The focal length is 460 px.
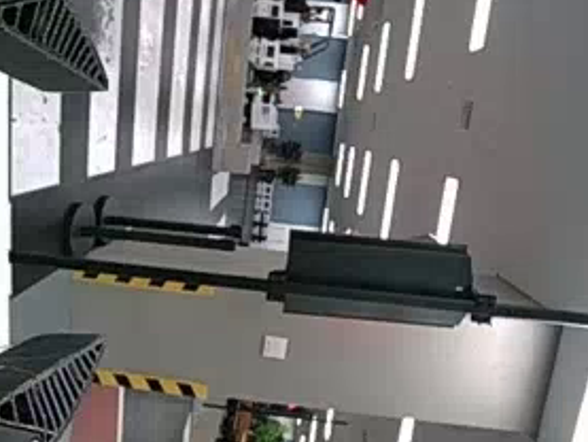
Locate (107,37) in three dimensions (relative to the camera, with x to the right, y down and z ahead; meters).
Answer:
(-1.042, -1.025, 2.477)

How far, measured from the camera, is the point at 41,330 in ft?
6.983

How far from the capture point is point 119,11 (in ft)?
8.554

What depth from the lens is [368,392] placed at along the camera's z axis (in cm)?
254.1

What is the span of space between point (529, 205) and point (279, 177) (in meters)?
9.567

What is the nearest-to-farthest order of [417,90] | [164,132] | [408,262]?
[408,262], [164,132], [417,90]

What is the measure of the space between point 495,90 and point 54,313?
132.10 inches

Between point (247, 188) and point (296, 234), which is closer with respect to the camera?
point (296, 234)

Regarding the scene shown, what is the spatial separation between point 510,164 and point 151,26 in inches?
105.87

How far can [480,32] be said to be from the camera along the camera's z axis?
12.796ft

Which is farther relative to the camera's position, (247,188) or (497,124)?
(247,188)

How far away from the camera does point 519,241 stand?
9.812 ft

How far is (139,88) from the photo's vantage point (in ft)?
10.138

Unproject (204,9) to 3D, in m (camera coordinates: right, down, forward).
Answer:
(-0.944, -2.230, 4.740)

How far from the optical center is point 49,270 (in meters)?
2.153

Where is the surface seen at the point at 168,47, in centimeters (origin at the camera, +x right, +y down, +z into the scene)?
(-102.9, -141.9, 367.7)

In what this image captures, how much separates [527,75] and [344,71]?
9.079 meters

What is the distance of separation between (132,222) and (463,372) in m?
2.039

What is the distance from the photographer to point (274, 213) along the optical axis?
12634 mm

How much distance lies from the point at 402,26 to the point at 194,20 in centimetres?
363.5

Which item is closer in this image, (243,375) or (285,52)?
(243,375)

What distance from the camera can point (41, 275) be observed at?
2.069 meters

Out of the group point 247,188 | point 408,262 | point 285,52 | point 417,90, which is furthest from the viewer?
point 247,188
